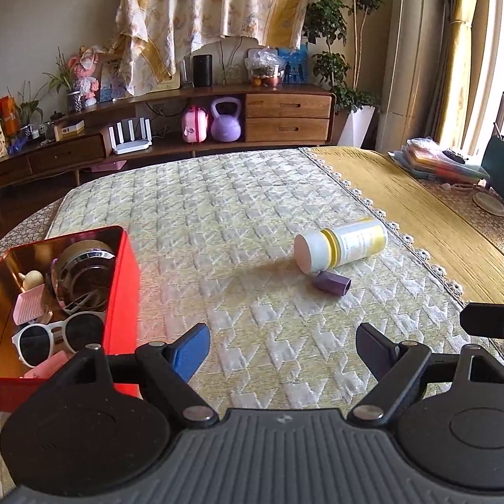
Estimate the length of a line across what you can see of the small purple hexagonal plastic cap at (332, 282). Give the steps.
Real size ~ 3.9 cm
Edges: (314, 277), (348, 288)
Size in the image = sqrt((348 - 314)**2 + (288 - 277)**2) = 36 px
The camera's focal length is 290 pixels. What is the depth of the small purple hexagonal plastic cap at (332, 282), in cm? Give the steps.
Distance from the camera = focal length * real size / size in the image = 290 * 3.9 / 36 = 31.4 cm
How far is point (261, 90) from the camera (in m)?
1.421
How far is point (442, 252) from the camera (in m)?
0.374
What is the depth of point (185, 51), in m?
1.292
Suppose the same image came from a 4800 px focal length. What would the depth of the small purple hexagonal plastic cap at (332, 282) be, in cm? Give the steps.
Distance from the camera = focal length * real size / size in the image = 4800 * 3.9 / 36 = 520.0 cm
